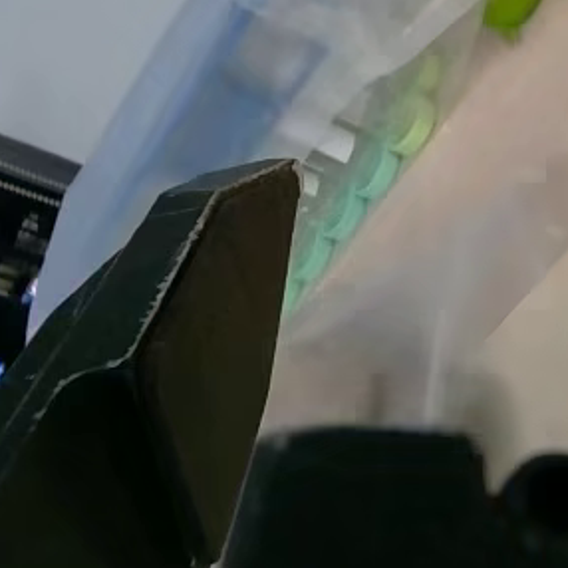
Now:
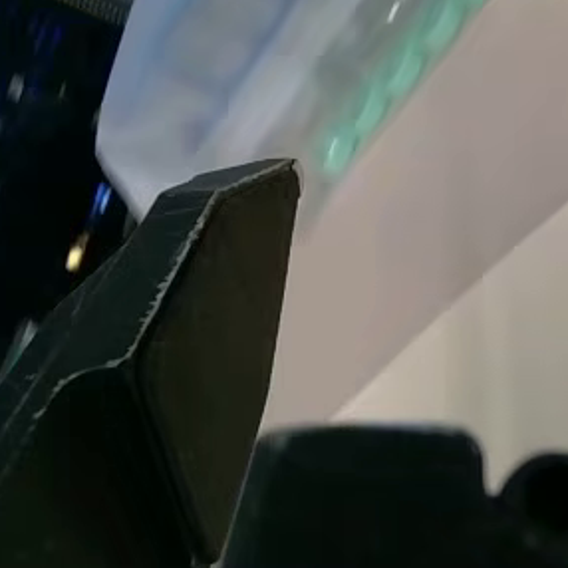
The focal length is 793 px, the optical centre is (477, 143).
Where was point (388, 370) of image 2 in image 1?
hidden
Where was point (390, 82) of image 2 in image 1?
[303, 270]
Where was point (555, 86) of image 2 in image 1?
[440, 278]
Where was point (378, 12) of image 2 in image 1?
hidden
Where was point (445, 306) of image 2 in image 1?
hidden
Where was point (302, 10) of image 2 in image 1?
hidden
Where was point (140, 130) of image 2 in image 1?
hidden
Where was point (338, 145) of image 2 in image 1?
hidden
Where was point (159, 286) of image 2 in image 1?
on the gripper
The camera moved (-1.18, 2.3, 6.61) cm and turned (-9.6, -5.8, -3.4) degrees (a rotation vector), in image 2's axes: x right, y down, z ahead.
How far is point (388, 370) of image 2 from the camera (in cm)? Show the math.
Same point in image 1: hidden, so can't triangulate
Depth by eye ≈ 32.0 cm
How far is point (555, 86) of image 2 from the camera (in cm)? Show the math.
Same point in image 1: (440, 278)
Lens distortion: small
Without the rotation = (440, 278) rotated by (9.6, 5.8, 3.4) degrees = (517, 144)
Parallax in y = 144 - 86 = 58 px
Pixels from centre = 144 - 143 = 1 px
Depth = (focal length * move down - pixels from centre * move ahead) / parallax = (793 * 2.3 - 1 * 6.61) / 58 = (1823.9 - 6.61) / 58 = 1817.29 / 58 = 31.3 cm
